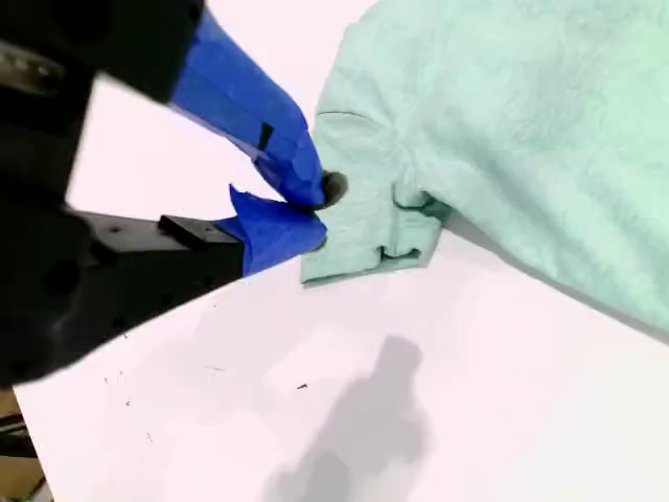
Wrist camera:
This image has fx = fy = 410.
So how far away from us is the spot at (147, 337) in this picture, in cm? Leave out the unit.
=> 24.3
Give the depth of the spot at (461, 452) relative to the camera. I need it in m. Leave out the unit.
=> 0.143
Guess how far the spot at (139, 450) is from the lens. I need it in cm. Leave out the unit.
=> 22.2
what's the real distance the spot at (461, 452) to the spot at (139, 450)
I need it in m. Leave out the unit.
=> 0.175
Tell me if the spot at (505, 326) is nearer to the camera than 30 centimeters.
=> yes
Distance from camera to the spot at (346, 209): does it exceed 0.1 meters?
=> yes
